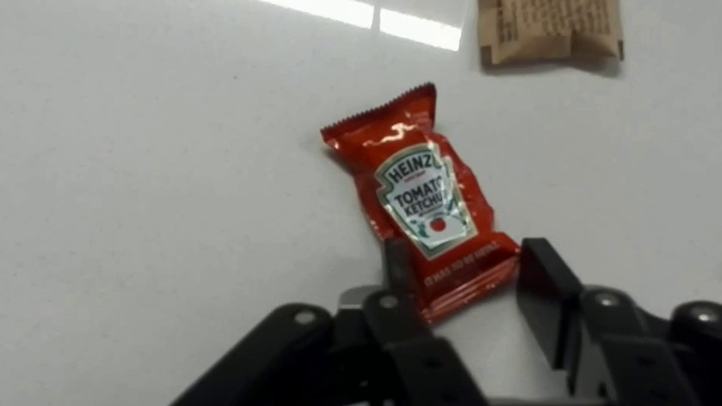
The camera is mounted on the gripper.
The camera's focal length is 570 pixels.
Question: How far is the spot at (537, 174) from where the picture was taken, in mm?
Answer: approximately 181 millimeters

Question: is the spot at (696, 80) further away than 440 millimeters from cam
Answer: no

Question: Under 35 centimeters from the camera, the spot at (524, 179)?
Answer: yes

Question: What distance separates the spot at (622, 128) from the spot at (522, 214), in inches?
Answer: approximately 1.8 inches

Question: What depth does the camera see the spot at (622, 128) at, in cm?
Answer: approximately 18.4 centimeters

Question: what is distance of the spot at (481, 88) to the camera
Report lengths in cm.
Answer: approximately 18.8 centimeters

